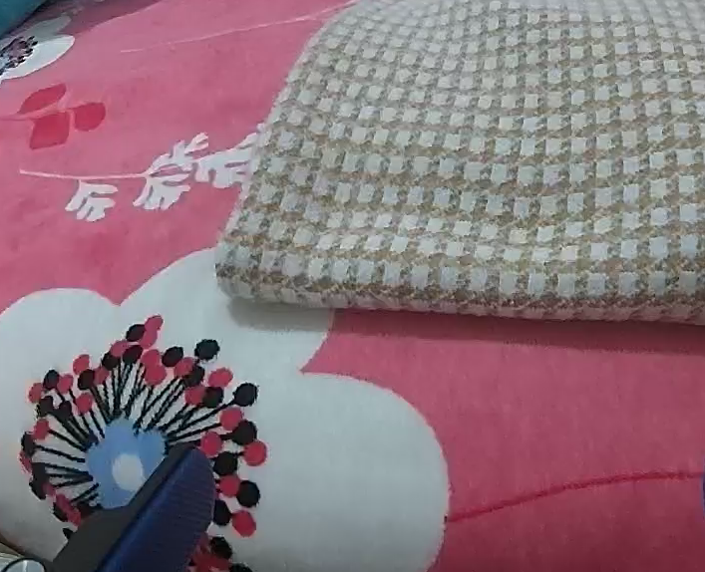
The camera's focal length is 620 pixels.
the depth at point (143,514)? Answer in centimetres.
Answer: I'd estimate 8.8 cm.
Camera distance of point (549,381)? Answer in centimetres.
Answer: Roughly 21.8 cm.
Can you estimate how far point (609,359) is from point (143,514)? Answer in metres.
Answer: Roughly 0.184 m.
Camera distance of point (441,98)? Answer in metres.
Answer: Estimated at 0.278 m.
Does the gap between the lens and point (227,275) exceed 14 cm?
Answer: yes
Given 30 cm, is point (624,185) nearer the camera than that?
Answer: yes
